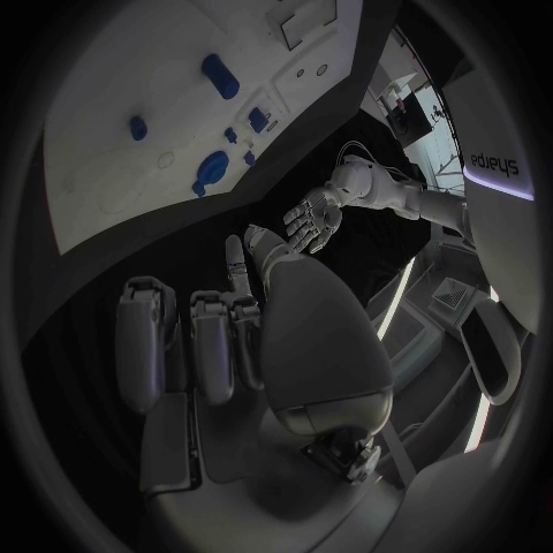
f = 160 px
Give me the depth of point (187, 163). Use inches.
6.9 in
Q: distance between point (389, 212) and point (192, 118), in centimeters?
138.4 cm
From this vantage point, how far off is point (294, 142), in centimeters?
39.7 cm
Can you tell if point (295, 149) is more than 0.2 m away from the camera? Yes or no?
Yes
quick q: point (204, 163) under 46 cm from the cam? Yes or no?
Yes
